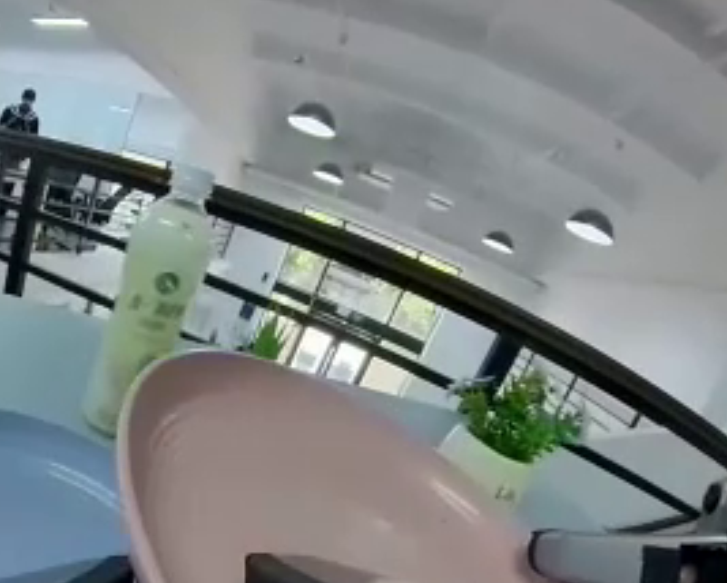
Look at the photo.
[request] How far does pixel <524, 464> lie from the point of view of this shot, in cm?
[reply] 47.9 centimetres
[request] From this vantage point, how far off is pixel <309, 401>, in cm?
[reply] 19.2 centimetres
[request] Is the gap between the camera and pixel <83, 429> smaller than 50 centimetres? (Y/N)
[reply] Y
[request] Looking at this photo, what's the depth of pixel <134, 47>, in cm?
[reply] 323.5 centimetres
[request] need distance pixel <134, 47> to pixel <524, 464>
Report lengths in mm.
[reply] 4308 millimetres
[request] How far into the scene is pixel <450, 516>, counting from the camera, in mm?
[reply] 185 millimetres
